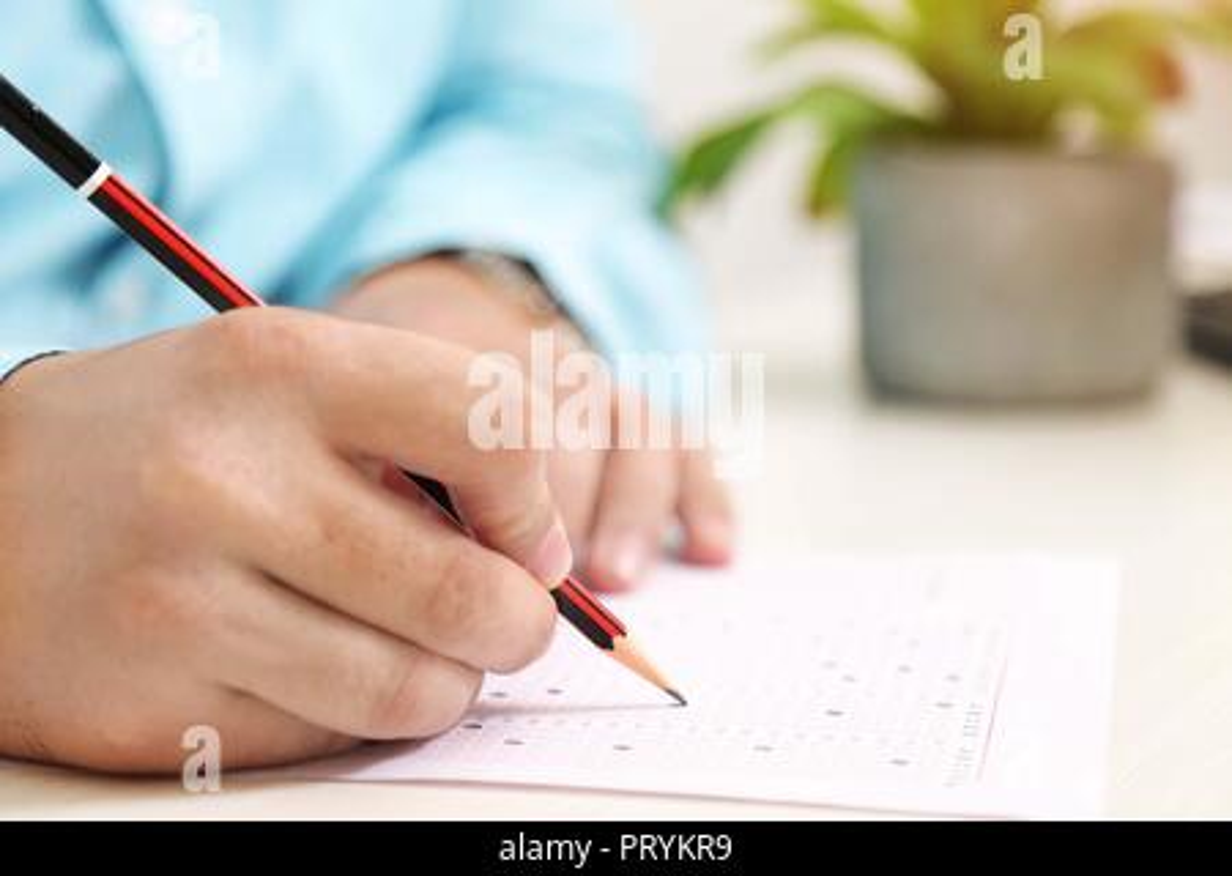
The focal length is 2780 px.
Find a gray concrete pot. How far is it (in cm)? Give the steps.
Pixel: (1014, 272)
Edges: (861, 258), (1173, 291)
Size in the image = √((1173 − 861)² + (291 − 258)²) = 314 px
Real size ≈ 11.5 cm
Depth = focal length × real size / size in the image = 2780 × 11.5 / 314 = 101.8 cm
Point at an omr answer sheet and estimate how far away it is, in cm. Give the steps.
Pixel: (814, 691)
Edges: (310, 767), (1110, 669)
Size in the image = √((1110 − 310)² + (767 − 669)²) = 806 px
Real size ≈ 19.4 cm
Depth = focal length × real size / size in the image = 2780 × 19.4 / 806 = 66.9 cm
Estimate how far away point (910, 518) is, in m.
0.86
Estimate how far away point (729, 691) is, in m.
0.68
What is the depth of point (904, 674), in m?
0.69
